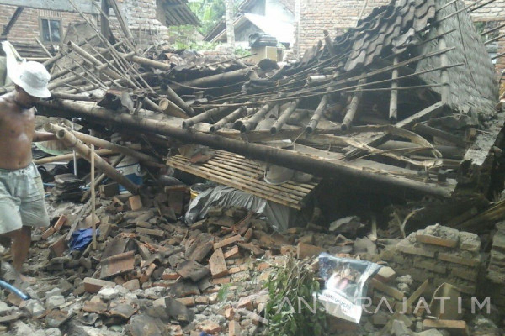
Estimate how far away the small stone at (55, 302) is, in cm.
397.5
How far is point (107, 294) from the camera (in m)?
4.09
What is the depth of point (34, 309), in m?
3.70
